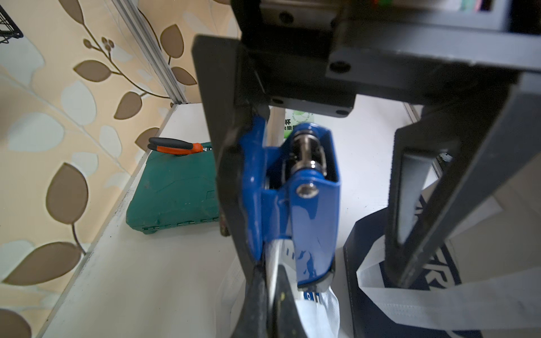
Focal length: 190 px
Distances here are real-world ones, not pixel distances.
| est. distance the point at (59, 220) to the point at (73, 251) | 6.8 cm |
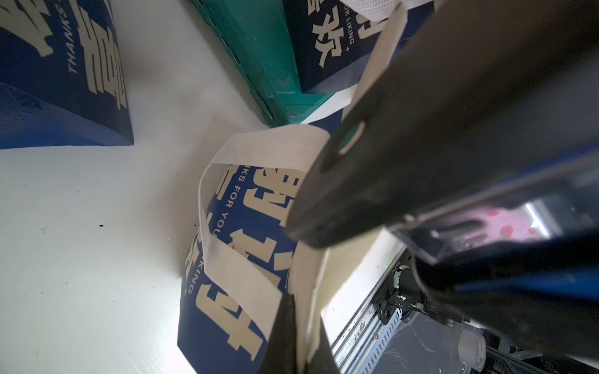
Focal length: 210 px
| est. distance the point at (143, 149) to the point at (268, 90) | 16.7 cm |
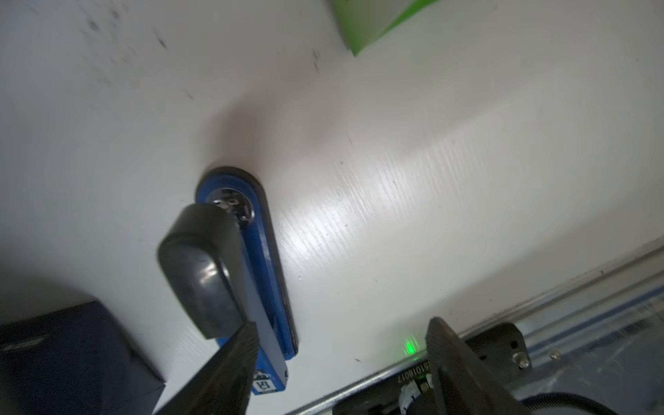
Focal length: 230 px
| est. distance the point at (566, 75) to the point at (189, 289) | 24.3 cm |
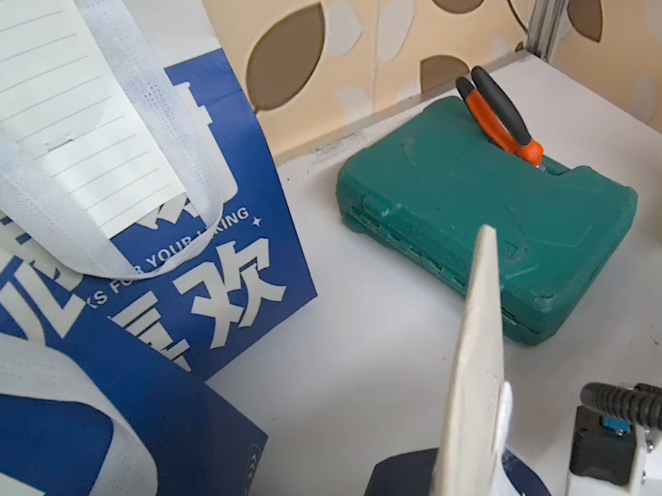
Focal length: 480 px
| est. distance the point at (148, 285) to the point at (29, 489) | 13.6 cm |
